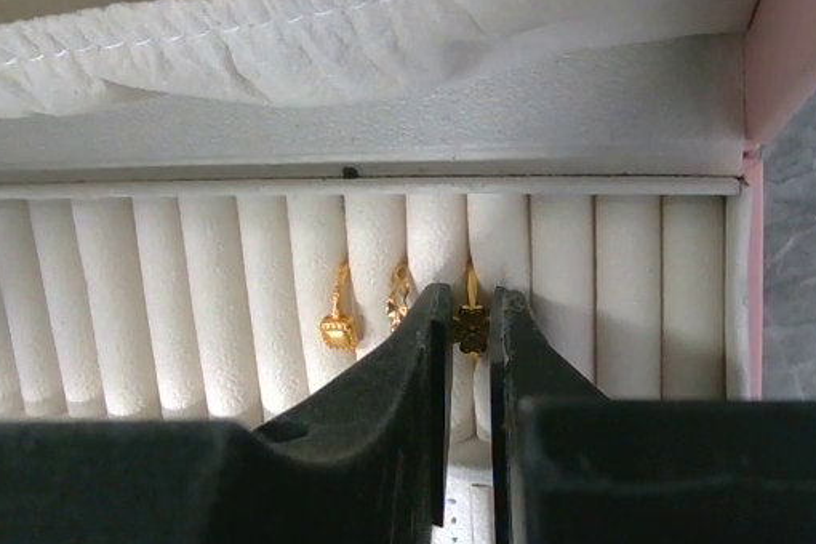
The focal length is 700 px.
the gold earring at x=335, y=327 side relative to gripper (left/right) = left
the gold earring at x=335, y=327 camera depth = 150 mm
